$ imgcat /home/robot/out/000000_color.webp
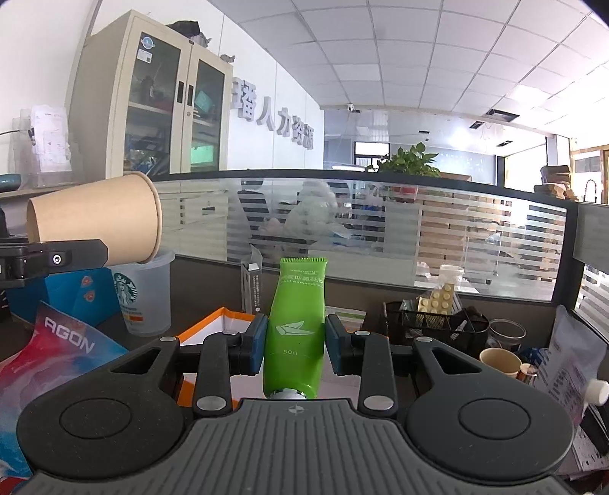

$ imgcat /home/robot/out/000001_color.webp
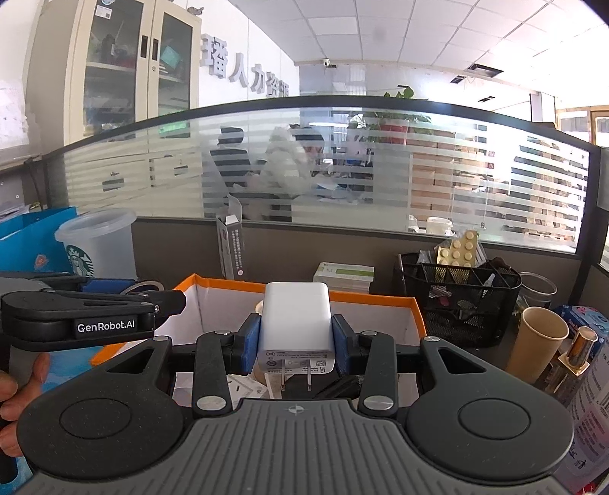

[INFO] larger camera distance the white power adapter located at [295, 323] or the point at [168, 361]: The white power adapter located at [295, 323]
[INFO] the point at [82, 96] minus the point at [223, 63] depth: -142.3 cm
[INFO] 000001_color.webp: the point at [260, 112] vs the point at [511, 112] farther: The point at [511, 112]
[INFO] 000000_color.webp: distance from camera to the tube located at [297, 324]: 12.0 cm
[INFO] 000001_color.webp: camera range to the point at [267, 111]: 43.2 cm
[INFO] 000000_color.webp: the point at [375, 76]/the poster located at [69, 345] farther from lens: The point at [375, 76]
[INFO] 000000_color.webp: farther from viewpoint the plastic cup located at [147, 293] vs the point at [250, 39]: The point at [250, 39]
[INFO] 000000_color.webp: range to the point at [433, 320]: 47.6 cm
